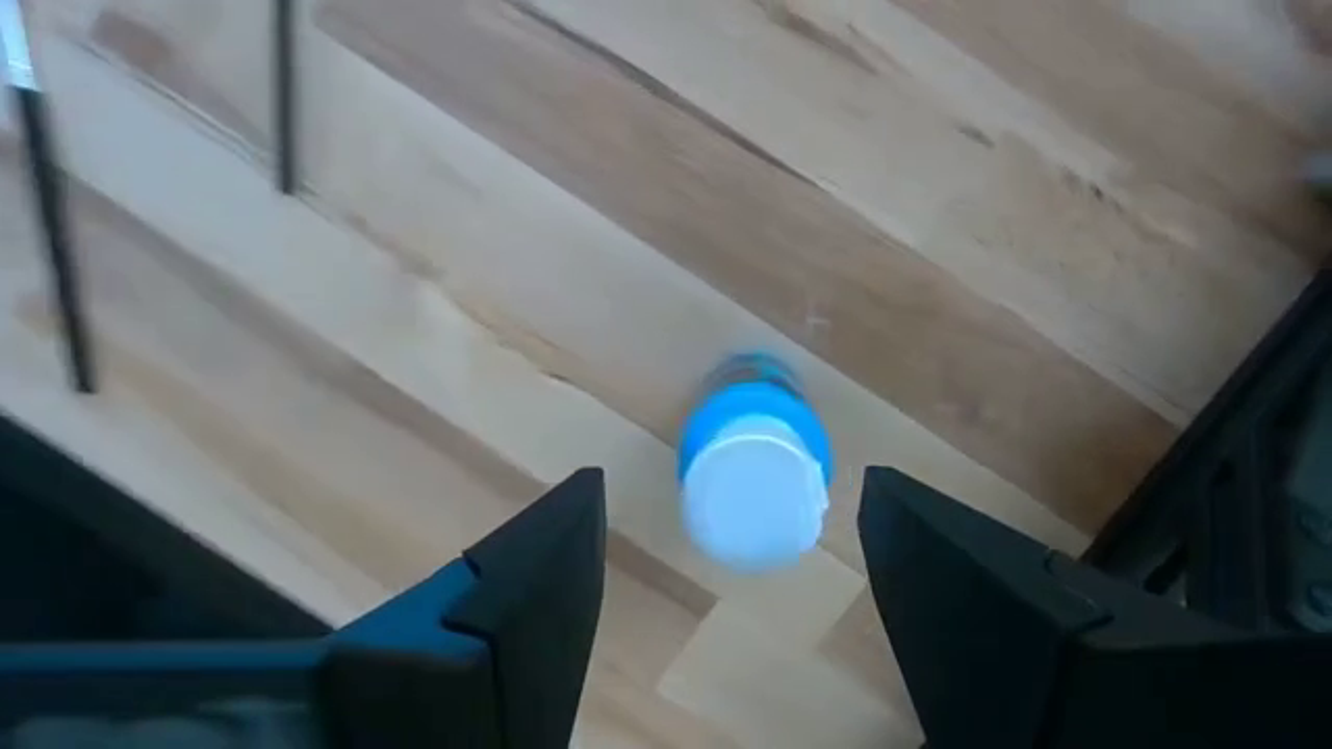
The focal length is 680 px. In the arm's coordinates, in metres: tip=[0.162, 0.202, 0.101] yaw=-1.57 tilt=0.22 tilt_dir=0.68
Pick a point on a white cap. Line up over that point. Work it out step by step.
White cap: pixel (756, 487)
Spot straight below the gripper: (748, 462)
Offset right in the picture: about 0.002 m
Offset up in the picture: about -0.005 m
Picture right, in the arm's axes = (cos(yaw), sin(yaw)) = (cos(-1.57), sin(-1.57)) = (0.001, -1.000)
Picture up, in the arm's axes = (-sin(yaw), cos(yaw)) = (1.000, 0.001)
Move = offset right * picture right + offset up * picture up = 0.002 * (0.001, -1.000) + (-0.005) * (1.000, 0.001) = (-0.005, -0.002) m
Goal = tip + move = (0.162, 0.202) + (-0.005, -0.002) = (0.157, 0.200) m
Length of the move = sqrt((-0.005)^2 + (-0.002)^2) = 0.005 m
Lined up before the move (within 0.02 m)? 0.005 < 0.02, so yes
